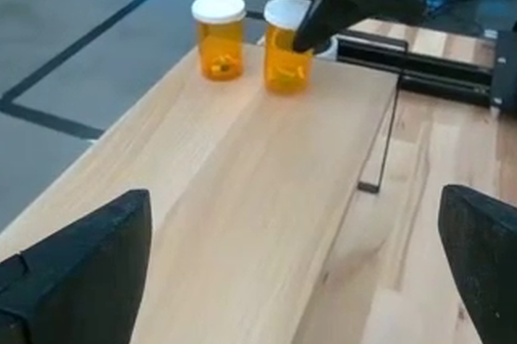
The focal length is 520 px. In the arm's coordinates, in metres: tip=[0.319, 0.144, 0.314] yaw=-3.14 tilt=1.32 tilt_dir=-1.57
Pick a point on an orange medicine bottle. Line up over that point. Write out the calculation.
Orange medicine bottle: at (218, 8)
Going straight down, the gripper lands: below the picture
Gap right in the picture ~ -0.034 m
Gap up in the picture ~ 0.334 m
Picture right, in the arm's axes = (cos(yaw), sin(yaw)) = (cos(-3.14), sin(-3.14)) = (-1.000, -0.002)
Picture up, in the arm's axes = (-sin(yaw), cos(yaw)) = (0.002, -1.000)
Move = gap right * picture right + gap up * picture up = -0.034 * (-1.000, -0.002) + 0.334 * (0.002, -1.000) = (0.035, -0.334) m
New position = tip + move = (0.319, 0.144) + (0.035, -0.334) = (0.354, -0.190) m
Distance to move = sqrt(0.035**2 + (-0.334)**2) = 0.336 m
Lined up before the move (within 0.02 m)? 0.336 >= 0.02, so no
